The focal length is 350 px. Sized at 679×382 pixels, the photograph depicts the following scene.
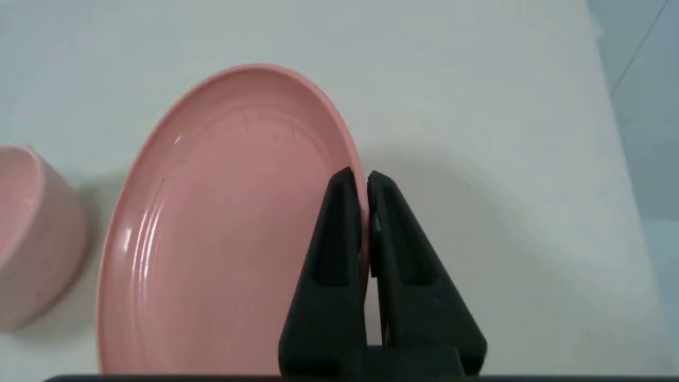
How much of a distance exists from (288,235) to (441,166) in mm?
144

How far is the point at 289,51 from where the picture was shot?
1.187 feet

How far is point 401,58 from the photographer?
12.29 inches

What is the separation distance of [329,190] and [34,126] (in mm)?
487

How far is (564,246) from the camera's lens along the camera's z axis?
0.196 metres

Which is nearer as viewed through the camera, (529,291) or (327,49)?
(529,291)

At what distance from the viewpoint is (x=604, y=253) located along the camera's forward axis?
0.188m

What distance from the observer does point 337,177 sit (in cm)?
11.3

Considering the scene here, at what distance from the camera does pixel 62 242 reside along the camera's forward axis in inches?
9.13

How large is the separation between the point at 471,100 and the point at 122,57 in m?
0.441

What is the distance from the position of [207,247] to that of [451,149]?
0.178m

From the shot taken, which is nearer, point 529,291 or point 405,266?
point 405,266

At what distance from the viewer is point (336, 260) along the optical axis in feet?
0.279

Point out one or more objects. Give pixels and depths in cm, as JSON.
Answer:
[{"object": "pink plate", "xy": [228, 227], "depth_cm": 16.2}]

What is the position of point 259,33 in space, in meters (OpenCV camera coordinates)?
(-0.087, -0.183, 0.394)

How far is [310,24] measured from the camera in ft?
1.236

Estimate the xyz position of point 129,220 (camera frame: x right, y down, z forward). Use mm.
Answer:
(-108, 15, 181)

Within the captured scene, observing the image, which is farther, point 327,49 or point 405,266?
point 327,49
